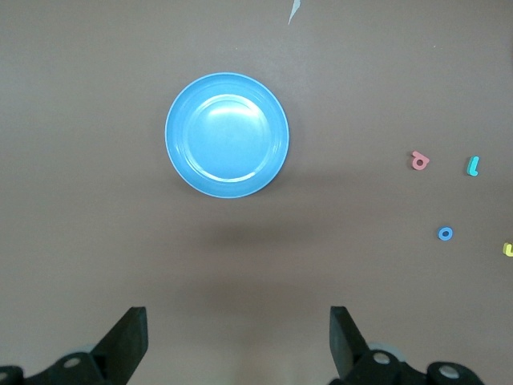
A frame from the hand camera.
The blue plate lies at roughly 0.512m from the camera.
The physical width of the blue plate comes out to 0.196m.
